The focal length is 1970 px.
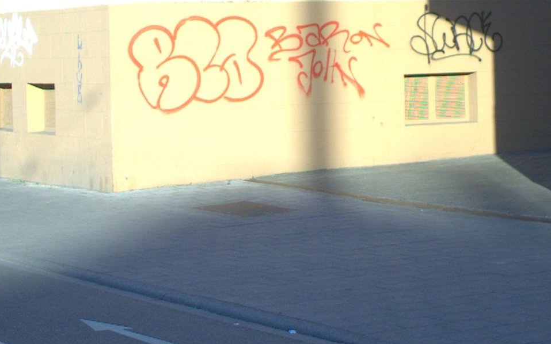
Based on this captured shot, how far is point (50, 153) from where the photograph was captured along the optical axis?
80.0ft

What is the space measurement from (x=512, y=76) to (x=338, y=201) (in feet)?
16.8

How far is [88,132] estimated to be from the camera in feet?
76.0

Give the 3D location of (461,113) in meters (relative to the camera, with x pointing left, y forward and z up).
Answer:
(-2.25, 23.99, 0.71)

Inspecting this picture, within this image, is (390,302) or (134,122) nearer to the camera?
(390,302)

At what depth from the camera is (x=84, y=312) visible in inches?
503

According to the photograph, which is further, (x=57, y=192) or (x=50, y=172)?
(x=50, y=172)

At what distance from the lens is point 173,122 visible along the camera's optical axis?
2214 cm

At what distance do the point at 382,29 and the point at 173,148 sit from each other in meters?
3.01

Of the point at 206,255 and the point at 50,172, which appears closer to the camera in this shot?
the point at 206,255

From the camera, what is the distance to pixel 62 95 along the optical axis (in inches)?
966

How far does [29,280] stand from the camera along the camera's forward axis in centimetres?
1485

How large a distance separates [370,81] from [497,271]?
9.58 m

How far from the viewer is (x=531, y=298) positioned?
1243 cm

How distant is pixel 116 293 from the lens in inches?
549

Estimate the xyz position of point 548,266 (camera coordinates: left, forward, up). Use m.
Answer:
(-1.92, 13.98, -0.66)

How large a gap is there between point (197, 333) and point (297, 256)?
3702 millimetres

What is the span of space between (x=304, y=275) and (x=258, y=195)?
6349mm

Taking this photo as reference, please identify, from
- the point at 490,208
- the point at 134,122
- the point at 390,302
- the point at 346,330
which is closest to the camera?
the point at 346,330

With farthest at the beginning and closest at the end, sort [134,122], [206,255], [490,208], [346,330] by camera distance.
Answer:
[134,122] → [490,208] → [206,255] → [346,330]

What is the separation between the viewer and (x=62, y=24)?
23.8 m

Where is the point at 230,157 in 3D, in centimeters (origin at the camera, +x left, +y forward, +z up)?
(51, 2247, 16)

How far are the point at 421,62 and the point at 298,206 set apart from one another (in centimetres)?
466
